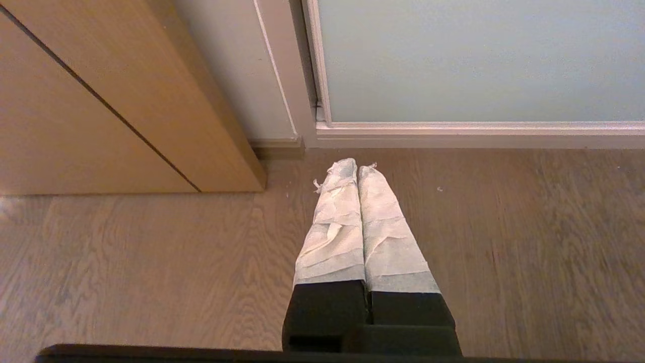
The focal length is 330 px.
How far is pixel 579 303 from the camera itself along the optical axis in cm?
61.1

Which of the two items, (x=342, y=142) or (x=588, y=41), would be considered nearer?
(x=588, y=41)

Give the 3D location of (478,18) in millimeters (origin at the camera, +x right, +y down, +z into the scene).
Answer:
(228, -246, 477)

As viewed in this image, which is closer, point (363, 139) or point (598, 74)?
point (598, 74)

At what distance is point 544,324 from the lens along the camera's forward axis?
0.601 meters

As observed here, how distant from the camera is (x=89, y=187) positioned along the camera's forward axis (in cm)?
73.5

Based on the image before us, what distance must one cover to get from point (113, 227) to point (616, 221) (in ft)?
3.586

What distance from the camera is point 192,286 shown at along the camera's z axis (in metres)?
0.683

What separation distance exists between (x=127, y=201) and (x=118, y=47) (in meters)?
0.506

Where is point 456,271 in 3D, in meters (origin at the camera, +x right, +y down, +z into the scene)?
(0.266, 0.170, 0.653)

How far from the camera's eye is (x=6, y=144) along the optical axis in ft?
1.846

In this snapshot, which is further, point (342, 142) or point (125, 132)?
point (342, 142)

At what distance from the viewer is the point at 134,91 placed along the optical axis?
43.6cm

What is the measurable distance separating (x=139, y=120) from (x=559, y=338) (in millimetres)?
809

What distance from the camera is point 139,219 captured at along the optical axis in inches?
29.73

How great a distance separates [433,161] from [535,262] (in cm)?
29.2

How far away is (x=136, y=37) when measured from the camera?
1.170ft

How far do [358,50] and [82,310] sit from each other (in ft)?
2.484

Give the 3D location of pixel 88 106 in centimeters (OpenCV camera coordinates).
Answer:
(-33.8, -11.5, 46.7)

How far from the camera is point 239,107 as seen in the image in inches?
25.30

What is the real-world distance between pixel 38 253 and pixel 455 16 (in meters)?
0.973
